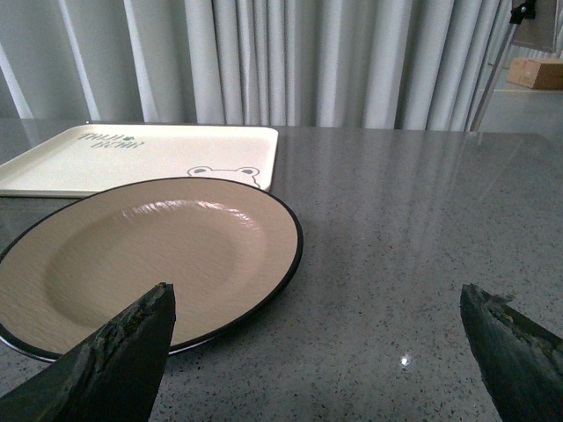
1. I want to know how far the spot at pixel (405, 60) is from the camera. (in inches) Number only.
26.1
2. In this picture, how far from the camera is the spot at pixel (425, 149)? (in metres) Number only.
0.603
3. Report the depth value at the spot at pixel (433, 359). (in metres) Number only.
0.238
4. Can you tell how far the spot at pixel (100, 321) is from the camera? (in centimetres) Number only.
23.9
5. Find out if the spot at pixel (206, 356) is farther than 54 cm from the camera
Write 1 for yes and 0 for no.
0
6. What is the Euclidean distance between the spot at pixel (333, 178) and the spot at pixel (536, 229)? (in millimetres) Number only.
244
